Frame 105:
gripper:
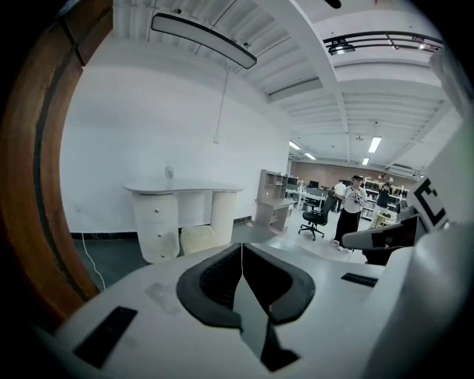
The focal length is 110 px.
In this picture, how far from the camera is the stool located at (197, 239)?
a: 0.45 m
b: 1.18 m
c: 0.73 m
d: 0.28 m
c
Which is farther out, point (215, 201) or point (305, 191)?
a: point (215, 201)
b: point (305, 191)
b
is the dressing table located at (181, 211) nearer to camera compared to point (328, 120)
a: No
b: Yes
b
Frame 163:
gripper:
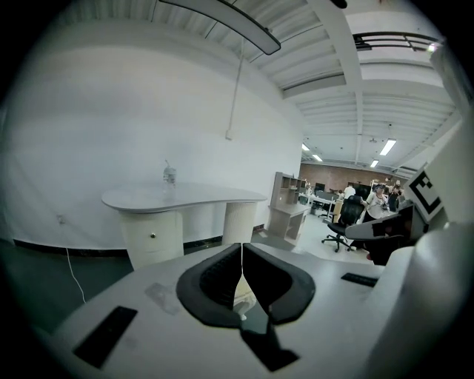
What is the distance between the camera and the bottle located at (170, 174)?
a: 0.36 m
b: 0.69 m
b
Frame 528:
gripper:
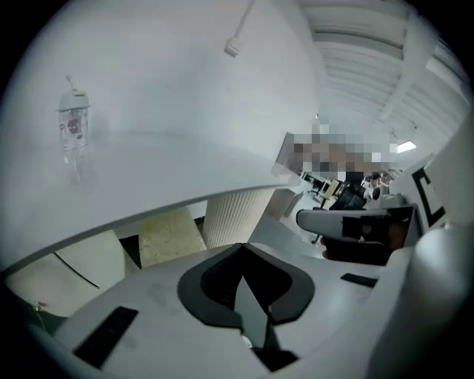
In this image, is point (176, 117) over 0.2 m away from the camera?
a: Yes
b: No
a
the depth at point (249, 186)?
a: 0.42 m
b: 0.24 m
b
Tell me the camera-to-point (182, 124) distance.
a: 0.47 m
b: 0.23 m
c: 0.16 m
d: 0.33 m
a
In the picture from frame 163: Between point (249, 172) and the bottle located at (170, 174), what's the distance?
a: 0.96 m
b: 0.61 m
a
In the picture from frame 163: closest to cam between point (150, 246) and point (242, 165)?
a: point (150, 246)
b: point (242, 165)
a
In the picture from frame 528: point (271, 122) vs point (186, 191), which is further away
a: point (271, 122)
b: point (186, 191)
a
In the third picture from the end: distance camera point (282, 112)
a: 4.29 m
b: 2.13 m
b
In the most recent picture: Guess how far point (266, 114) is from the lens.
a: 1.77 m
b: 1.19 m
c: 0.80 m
c
